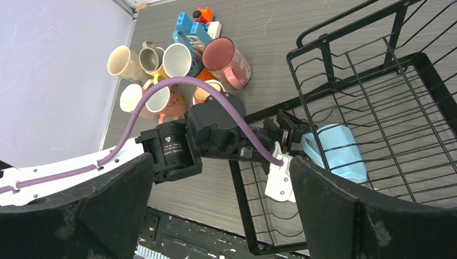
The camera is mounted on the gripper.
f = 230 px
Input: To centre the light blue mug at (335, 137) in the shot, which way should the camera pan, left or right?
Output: right
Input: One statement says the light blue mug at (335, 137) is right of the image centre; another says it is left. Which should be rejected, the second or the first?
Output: the second
